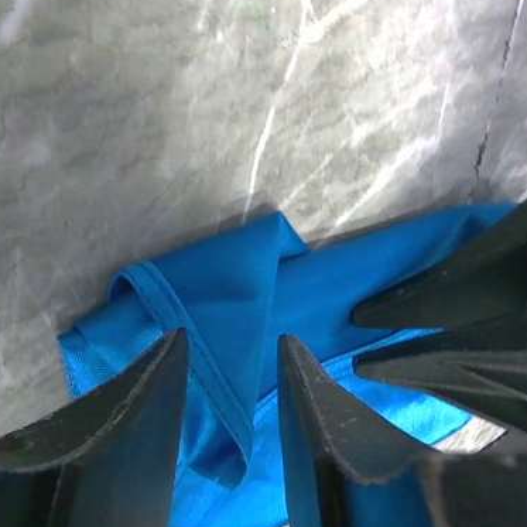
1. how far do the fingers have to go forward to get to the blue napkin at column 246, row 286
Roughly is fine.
0.02 metres from the fingertips.
